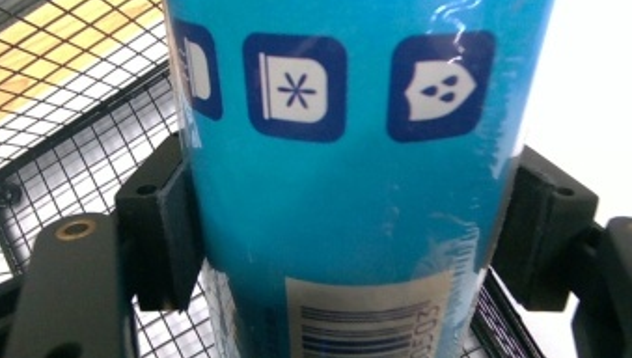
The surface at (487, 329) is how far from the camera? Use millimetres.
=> Looks like 201 millimetres.
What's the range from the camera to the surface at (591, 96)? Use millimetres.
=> 203 millimetres, roughly.
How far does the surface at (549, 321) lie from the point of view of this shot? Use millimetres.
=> 200 millimetres or so.
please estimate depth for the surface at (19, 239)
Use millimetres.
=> 224 millimetres, roughly.
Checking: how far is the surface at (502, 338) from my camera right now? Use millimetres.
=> Maybe 199 millimetres.
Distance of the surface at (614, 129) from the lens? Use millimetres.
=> 201 millimetres or so.
